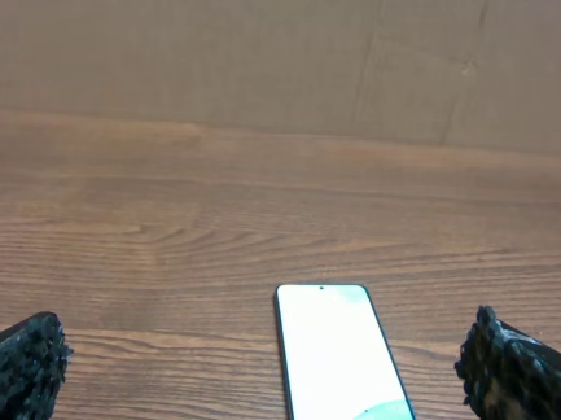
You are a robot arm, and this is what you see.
The gripper-frame move from the fingertips to the phone is 1.8 inches right, 6.2 inches down and 4.4 inches forward.
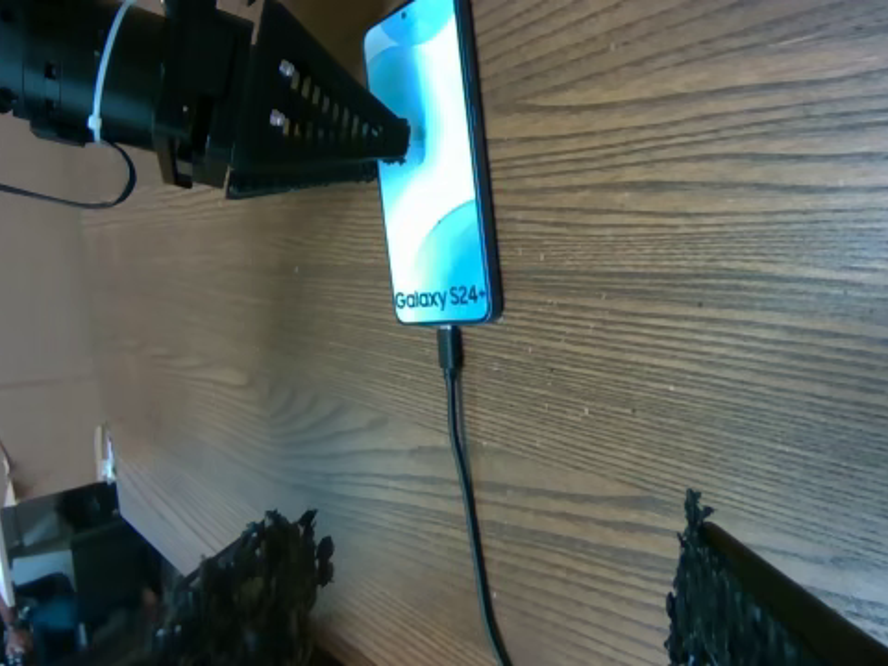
The gripper-frame move from the fingertips to the phone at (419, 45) is 1.6 inches left, 3.0 inches up and 9.7 inches forward.
